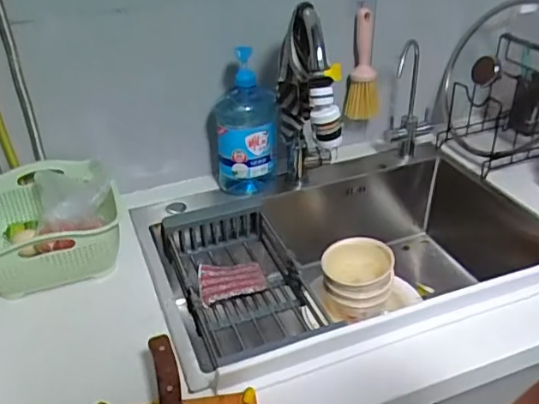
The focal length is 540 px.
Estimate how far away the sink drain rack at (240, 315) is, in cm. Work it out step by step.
Opposite edges: (213, 206), (272, 350)
True size ~ 27.0 cm
Apparent size = sqrt((272 - 213)**2 + (350 - 206)**2) = 156 px
Depth = focal length * true size / apparent size = 540 * 27.0 / 156 = 93.5 cm
